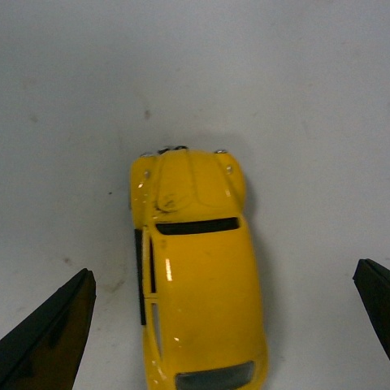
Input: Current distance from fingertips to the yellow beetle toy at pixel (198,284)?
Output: 0.6cm
